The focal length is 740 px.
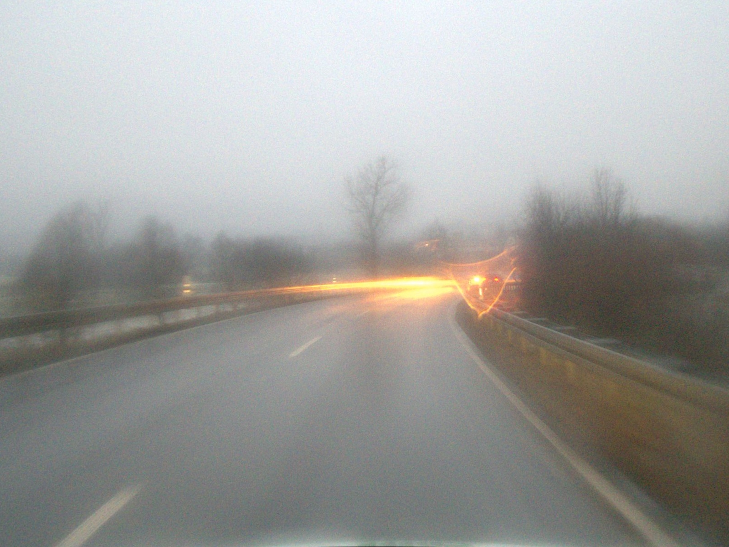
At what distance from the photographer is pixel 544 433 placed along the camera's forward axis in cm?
750

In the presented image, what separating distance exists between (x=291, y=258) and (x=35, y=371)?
51.8m

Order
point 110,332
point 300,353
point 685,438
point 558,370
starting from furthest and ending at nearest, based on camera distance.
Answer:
point 110,332, point 300,353, point 558,370, point 685,438

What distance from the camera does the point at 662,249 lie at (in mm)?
22657

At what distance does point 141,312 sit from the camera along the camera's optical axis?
54.0ft

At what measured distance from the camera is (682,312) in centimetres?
2061

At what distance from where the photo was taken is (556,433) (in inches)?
281

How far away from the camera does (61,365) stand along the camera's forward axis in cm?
1139

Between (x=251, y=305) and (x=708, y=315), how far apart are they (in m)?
16.0

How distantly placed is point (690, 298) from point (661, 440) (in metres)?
16.6

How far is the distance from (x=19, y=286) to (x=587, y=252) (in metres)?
24.3

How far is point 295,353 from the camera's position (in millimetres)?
13415

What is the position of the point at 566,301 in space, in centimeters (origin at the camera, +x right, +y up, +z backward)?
(733, -95, -2656)

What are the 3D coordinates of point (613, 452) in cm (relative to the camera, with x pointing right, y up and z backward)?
(225, -155, -662)

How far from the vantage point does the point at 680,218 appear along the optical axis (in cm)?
2420

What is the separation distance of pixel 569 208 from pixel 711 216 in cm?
738

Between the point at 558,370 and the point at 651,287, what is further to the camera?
the point at 651,287

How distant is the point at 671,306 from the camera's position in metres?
20.7

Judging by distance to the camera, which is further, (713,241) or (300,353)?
(713,241)

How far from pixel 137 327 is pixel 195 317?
3.95 meters

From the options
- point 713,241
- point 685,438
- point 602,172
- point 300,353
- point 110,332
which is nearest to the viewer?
point 685,438

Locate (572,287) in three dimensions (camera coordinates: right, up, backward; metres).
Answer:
(6.81, -0.43, -23.95)
